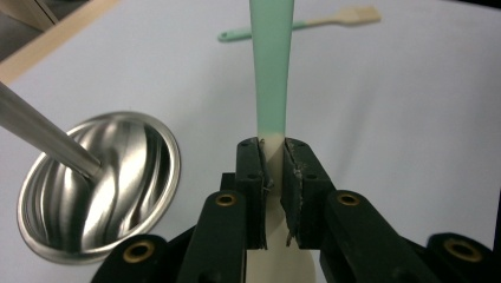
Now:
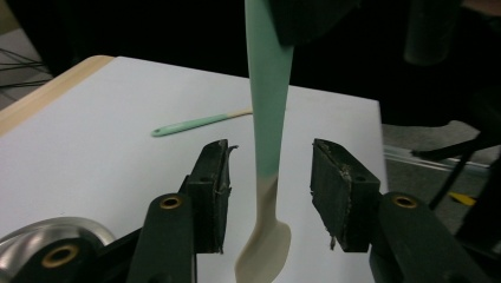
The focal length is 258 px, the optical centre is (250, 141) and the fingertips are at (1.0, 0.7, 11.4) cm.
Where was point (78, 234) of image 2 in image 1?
[144, 130]
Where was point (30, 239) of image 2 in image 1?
[106, 127]
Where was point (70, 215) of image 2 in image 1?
[137, 110]
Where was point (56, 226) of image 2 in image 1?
[125, 119]
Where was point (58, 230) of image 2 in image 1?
[128, 123]
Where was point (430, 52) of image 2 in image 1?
out of view
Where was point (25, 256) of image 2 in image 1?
[102, 140]
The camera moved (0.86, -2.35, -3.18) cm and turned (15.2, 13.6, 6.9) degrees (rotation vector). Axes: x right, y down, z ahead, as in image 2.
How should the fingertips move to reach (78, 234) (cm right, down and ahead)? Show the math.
Match in image 1: (144, 130)
Lens distortion: small, but the point shifts too little to triangulate reliably
Estimated depth ≈ 24.7 cm
Right of the camera ≈ -16.7 cm
Down from the camera ≈ 9.0 cm
From the fingertips = (right, down, depth) − fingertips = (-16.7, 9.0, 24.7) − (1.0, 0.7, 11.4) = (-17.7, 8.3, 13.3) cm
Between the fingers? no
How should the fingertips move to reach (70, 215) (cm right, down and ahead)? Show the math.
Match in image 1: (137, 110)
Lens distortion: small, but the point shifts too little to triangulate reliably
Estimated depth ≈ 27.0 cm
Right of the camera ≈ -19.1 cm
Down from the camera ≈ 7.8 cm
From the fingertips = (right, down, depth) − fingertips = (-19.1, 7.8, 27.0) − (1.0, 0.7, 11.4) = (-20.1, 7.1, 15.6) cm
Between the fingers? no
